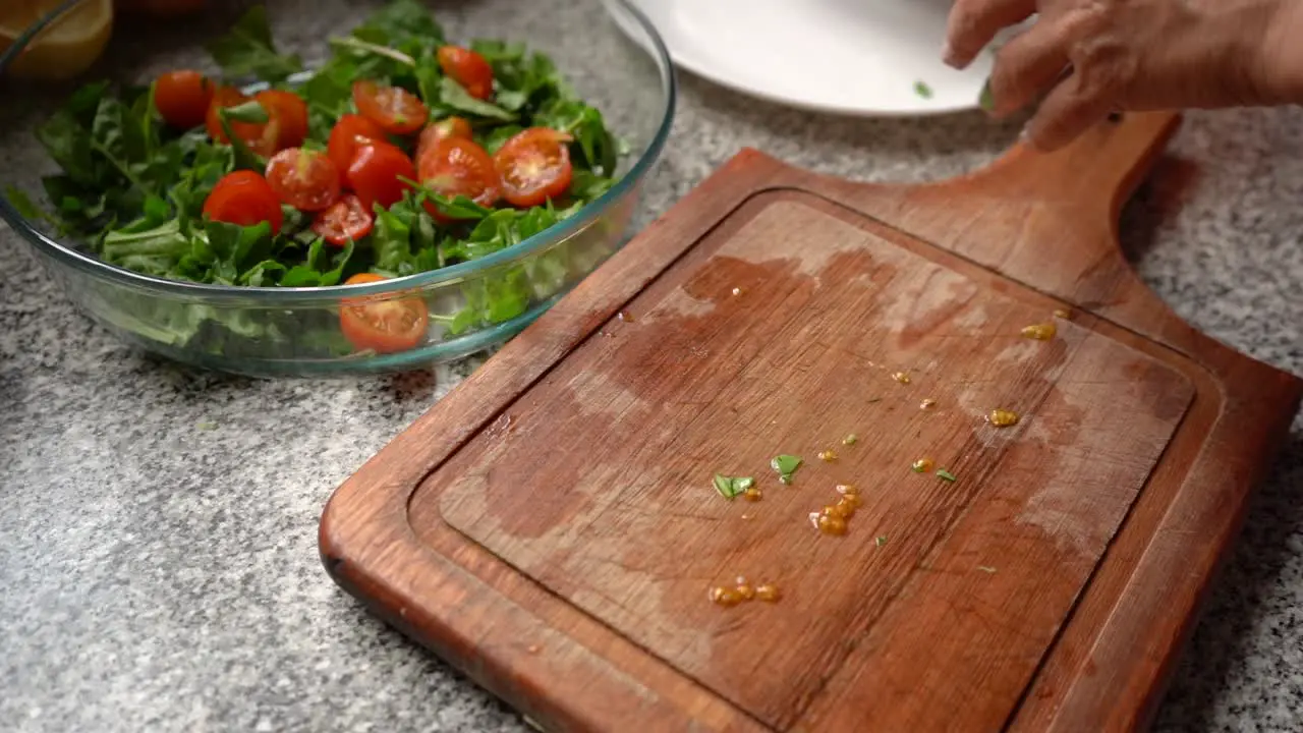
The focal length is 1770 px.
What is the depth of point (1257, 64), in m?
0.525
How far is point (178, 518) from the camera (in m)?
0.540
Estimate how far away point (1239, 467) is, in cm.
54.1
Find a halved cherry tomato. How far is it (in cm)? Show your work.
Position in the image: (382, 320)
Opposite edges: (339, 309), (425, 330)
Size in pixels = √((425 - 339)² + (330 - 309)²) = 89 px
Real size ≈ 2.8 cm
Depth = focal length × real size / size in pixels = 1770 × 2.8 / 89 = 55.7 cm
